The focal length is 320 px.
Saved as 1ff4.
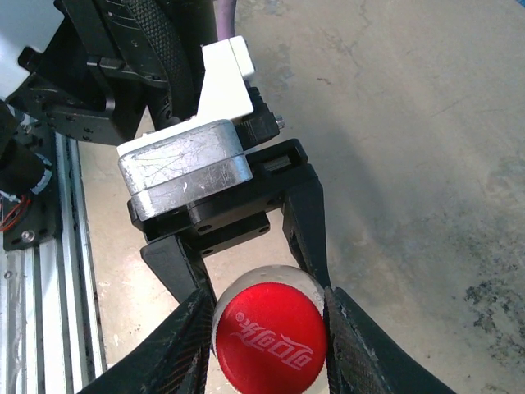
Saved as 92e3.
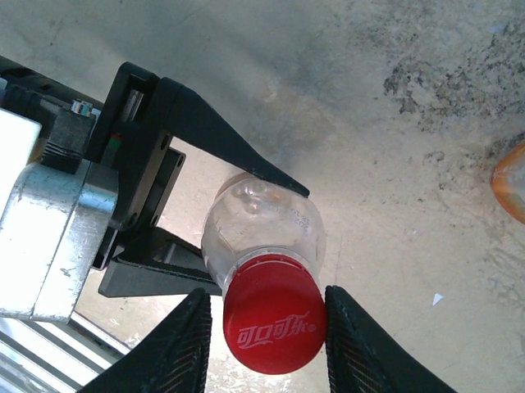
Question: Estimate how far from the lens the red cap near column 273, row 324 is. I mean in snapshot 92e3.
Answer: around 9.5 centimetres

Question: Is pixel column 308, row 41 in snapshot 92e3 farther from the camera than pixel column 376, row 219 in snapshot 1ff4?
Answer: no

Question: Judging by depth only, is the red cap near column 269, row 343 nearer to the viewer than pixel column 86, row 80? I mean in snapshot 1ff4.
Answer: yes

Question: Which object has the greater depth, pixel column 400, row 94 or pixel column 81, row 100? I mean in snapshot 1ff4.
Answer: pixel column 400, row 94

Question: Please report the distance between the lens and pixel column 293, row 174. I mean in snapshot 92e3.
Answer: around 33.2 centimetres

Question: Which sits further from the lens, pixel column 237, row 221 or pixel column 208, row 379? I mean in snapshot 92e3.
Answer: pixel column 208, row 379

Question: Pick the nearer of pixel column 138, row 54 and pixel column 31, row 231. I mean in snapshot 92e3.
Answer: pixel column 31, row 231

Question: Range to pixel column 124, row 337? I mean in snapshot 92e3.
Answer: around 34.2 centimetres

